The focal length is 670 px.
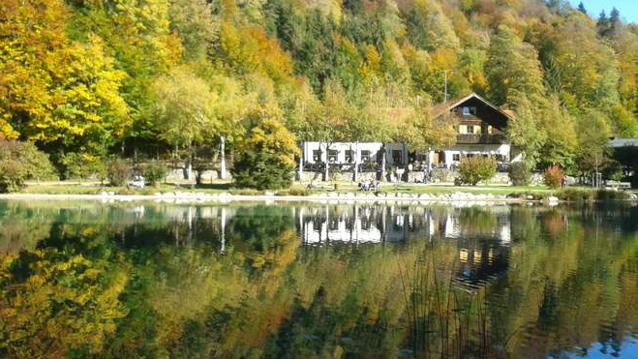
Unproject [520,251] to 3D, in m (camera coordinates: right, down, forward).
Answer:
(5.18, 1.84, 17.24)

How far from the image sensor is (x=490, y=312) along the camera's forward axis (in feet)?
34.0

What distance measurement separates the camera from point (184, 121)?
40081 mm

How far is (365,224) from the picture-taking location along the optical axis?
23.8m

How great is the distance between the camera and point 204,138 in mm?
43600

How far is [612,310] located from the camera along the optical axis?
10694 millimetres

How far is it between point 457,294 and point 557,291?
6.53 ft

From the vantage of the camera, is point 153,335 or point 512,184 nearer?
point 153,335

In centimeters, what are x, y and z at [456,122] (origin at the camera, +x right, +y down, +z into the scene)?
(1073, -446, 5236)

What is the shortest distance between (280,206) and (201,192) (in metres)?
7.15

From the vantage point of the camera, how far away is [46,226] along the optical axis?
21.3 m

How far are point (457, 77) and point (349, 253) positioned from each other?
6504 centimetres

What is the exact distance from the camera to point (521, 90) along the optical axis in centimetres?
6287

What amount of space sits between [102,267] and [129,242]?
12.4 feet

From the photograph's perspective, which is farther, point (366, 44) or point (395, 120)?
point (366, 44)

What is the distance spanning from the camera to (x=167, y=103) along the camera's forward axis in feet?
132

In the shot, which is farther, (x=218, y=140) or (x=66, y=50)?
(x=218, y=140)

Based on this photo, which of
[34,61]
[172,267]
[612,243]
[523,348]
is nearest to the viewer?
[523,348]

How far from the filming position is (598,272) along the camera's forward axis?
14195 millimetres

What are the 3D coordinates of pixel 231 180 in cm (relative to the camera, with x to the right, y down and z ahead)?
(-553, 6, 4297)

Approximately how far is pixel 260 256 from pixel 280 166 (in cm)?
2227

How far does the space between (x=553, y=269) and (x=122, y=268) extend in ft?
30.1

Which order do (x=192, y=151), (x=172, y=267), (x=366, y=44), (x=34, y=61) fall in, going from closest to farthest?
(x=172, y=267) < (x=34, y=61) < (x=192, y=151) < (x=366, y=44)
